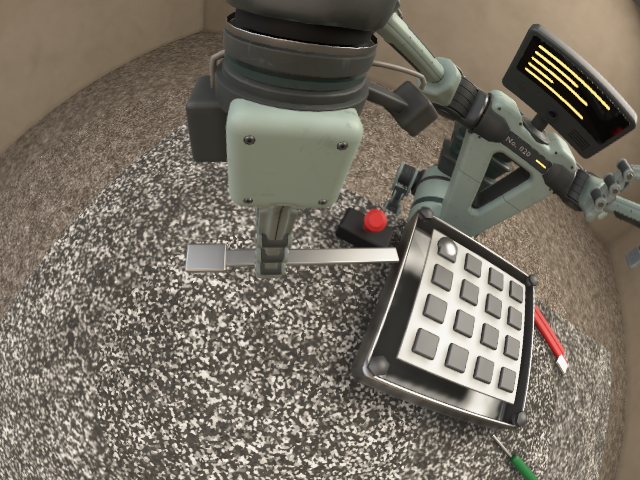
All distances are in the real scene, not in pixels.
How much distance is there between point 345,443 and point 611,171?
12.320ft

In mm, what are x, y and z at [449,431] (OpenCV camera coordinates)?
(201, 297, 324)

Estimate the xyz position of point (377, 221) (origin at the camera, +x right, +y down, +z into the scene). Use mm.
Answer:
(79, -25, 373)

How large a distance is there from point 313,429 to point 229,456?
11.6 centimetres

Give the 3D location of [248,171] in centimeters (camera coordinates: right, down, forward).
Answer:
(-2.8, -2.7, 10.3)

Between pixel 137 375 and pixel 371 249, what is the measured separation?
344mm

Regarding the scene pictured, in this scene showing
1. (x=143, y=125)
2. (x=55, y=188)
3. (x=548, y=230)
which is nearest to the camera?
(x=55, y=188)

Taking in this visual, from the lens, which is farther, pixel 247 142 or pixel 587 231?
pixel 587 231

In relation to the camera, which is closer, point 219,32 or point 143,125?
point 143,125

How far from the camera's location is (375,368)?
11.66 inches

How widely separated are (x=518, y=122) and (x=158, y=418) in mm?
835

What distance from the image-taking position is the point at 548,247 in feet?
6.153

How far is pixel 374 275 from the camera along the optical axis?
444 millimetres

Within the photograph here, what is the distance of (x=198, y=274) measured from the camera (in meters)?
0.381

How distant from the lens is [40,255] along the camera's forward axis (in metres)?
0.968

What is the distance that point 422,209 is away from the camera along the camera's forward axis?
45.4 centimetres

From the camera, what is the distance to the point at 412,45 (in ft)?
1.188

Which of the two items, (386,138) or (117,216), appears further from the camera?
(386,138)

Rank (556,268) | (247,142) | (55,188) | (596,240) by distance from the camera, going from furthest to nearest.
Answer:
(596,240) → (556,268) → (55,188) → (247,142)

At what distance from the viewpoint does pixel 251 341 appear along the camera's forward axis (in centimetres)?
34.9

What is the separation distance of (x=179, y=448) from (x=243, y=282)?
25.7cm

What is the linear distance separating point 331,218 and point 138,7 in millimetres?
3337

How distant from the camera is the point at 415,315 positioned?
0.355m
